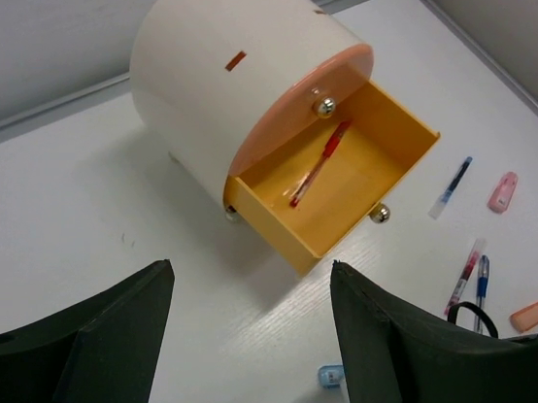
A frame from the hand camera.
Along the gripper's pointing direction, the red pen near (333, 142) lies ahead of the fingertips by 0.31 metres.
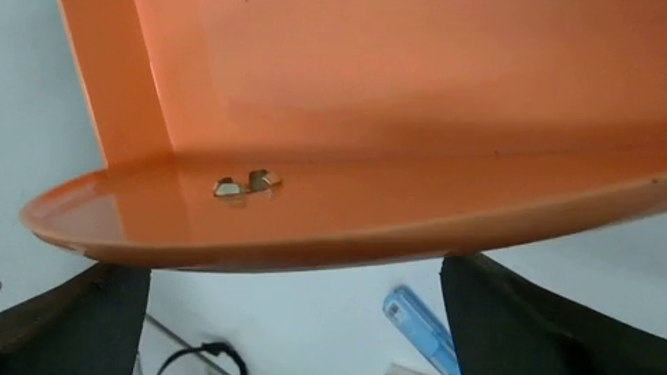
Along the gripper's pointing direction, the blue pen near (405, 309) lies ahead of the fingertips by 0.09 metres.
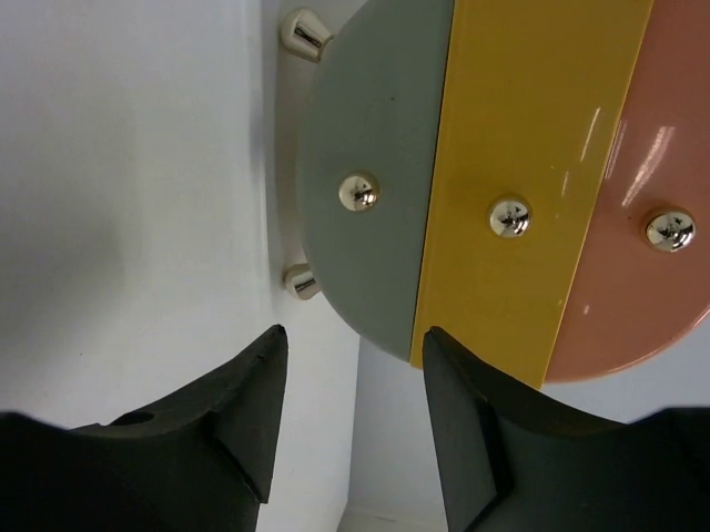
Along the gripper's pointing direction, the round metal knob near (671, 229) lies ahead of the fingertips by 0.07 metres.
